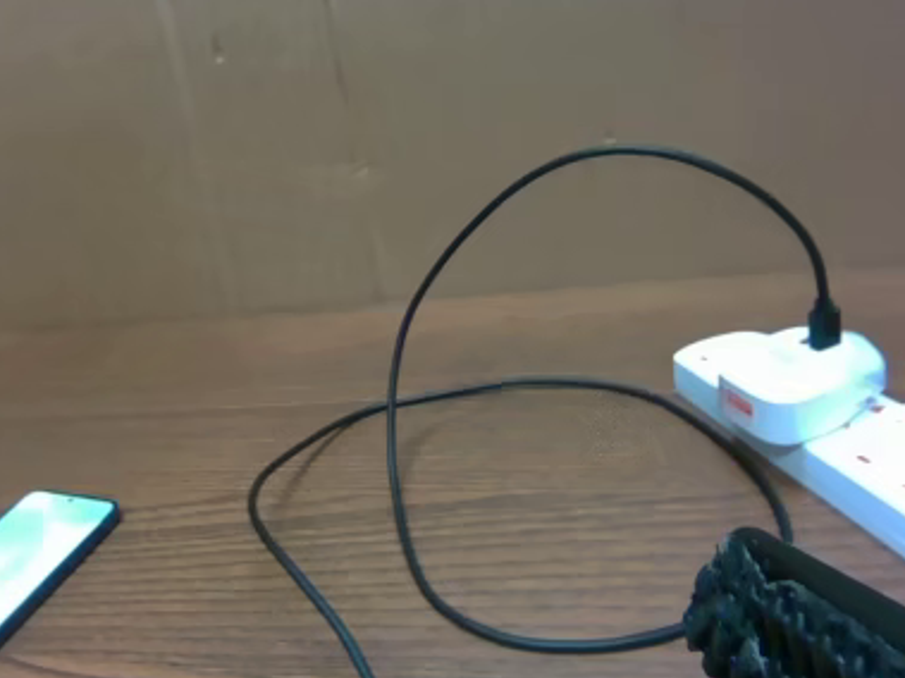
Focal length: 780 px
fingertips to the phone, forward component along the gripper's pointing direction only? Use mm.
246
What lateral offset do the fingertips have to make up to be aligned with the phone? Use mm.
left by 179
